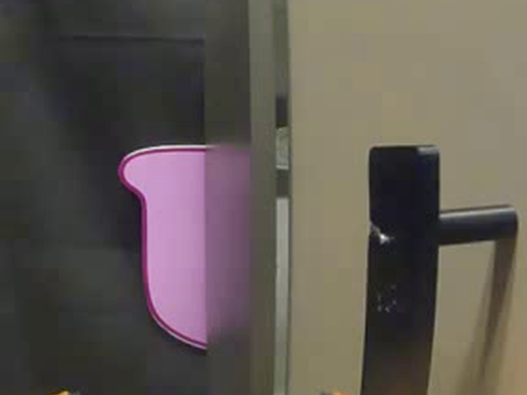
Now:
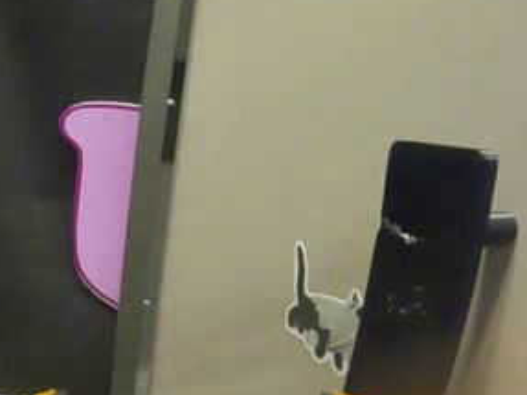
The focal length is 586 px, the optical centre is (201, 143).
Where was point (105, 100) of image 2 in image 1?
[163, 144]
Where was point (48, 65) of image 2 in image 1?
[99, 116]
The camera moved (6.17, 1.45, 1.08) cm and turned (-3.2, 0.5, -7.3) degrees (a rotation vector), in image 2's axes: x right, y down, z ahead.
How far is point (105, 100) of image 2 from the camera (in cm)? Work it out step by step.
Match in image 1: (163, 144)
Lens distortion: too large to triangulate
Depth: about 66.4 cm
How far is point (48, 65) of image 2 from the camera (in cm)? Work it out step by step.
Match in image 1: (99, 116)
Lens distortion: too large to triangulate
Depth: about 65.1 cm
